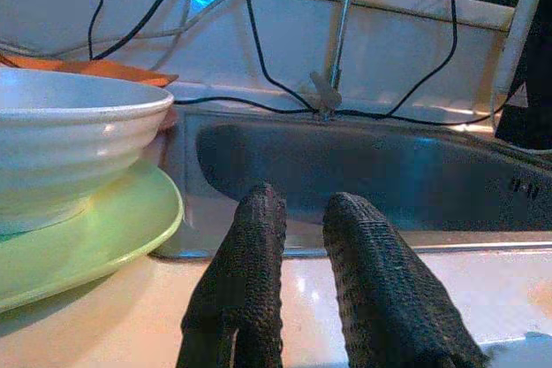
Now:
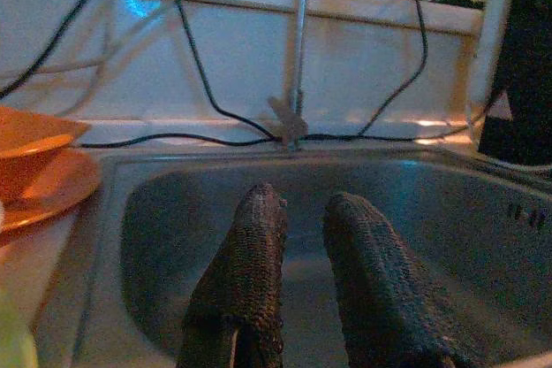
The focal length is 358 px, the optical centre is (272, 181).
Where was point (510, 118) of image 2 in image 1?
[527, 106]
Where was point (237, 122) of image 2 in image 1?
[283, 92]
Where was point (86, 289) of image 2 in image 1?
[183, 171]
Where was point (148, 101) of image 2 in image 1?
[212, 68]
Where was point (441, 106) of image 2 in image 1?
[468, 96]
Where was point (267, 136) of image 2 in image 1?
[307, 107]
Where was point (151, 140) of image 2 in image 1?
[211, 101]
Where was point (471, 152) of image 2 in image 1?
[490, 137]
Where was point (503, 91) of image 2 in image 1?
[524, 82]
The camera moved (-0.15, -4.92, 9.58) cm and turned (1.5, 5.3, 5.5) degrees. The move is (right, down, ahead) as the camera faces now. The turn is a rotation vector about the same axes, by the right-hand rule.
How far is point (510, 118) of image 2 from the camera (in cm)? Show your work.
Same point in image 1: (527, 106)
Lens distortion: small
Without the rotation = (527, 106) rotated by (-1.5, -5.3, -5.5) degrees = (472, 99)
Shift in x = 472 - 510 = -38 px
Pixels from centre = 472 - 272 = 200 px
Depth = (focal length * move right - pixels from centre * move ahead) / shift = (358 * (-0.15) - 200 * 9.58) / (-38) = (-53.7 - 1916) / (-38) = -1969.7 / (-38) = 51.8 cm
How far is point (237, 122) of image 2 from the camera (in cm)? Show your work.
Same point in image 1: (283, 92)
Lens distortion: small
Without the rotation = (283, 92) rotated by (-1.5, -5.3, -5.5) degrees = (242, 103)
Shift in y = 103 - 122 = -19 px
Pixels from centre = 103 - 181 = -78 px
Depth = (focal length * move down - pixels from centre * move ahead) / shift = (358 * (-4.92) - (-78) * 9.58) / (-19) = (-1761.36 - (-747.24)) / (-19) = -1014.12 / (-19) = 53.4 cm
